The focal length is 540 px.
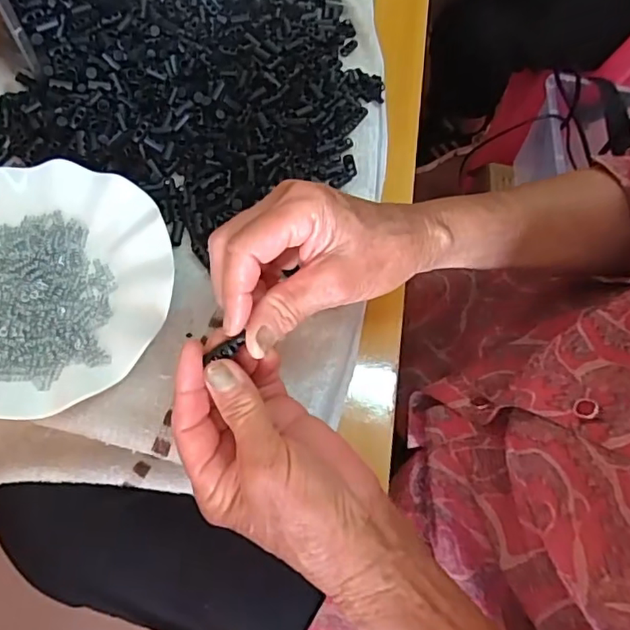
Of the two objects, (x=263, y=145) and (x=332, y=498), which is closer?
(x=332, y=498)

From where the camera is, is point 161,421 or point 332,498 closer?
point 332,498

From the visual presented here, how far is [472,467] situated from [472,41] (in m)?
0.70

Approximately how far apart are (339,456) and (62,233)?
244mm

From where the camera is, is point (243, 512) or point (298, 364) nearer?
point (243, 512)

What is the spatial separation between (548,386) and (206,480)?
0.20 m

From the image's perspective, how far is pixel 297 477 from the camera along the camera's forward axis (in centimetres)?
27.5

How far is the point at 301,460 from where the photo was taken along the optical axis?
286 millimetres

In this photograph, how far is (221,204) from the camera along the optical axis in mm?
401

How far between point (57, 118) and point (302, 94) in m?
0.21

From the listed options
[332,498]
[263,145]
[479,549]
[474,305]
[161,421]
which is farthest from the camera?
[474,305]

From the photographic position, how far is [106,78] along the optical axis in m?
0.39

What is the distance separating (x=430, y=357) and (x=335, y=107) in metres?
0.23

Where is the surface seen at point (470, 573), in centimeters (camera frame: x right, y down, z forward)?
(8.8, 15.1, 37.4)

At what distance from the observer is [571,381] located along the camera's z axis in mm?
335

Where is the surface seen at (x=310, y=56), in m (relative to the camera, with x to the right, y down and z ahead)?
(-0.005, -0.239, 0.469)

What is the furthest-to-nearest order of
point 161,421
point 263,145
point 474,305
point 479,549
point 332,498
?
point 474,305 → point 263,145 → point 479,549 → point 161,421 → point 332,498

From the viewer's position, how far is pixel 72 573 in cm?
40.6

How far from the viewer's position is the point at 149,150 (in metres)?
0.40

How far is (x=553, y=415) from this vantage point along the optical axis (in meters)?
0.33

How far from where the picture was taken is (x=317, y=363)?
384mm

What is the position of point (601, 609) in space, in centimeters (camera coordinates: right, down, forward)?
(11.3, 11.7, 26.7)

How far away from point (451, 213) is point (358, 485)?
159 mm
